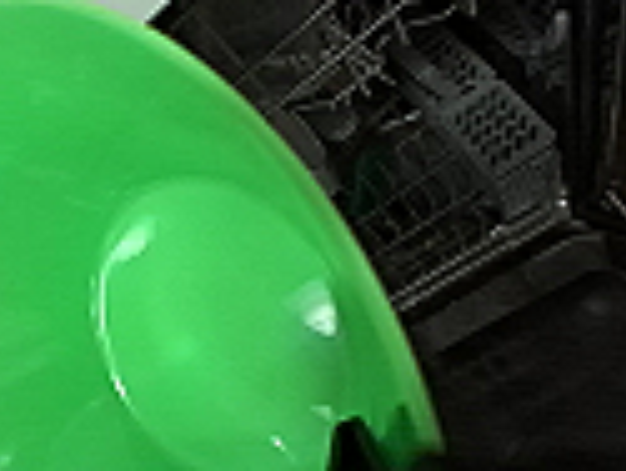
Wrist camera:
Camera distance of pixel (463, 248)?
approx. 23 inches

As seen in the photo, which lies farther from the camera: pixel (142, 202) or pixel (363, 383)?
pixel (142, 202)

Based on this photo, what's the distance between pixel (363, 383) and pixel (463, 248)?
approx. 20 inches

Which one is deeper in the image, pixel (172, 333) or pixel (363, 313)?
pixel (172, 333)

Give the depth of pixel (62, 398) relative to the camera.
approx. 6 inches

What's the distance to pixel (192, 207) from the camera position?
approx. 6 inches

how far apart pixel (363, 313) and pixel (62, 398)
approx. 5 inches

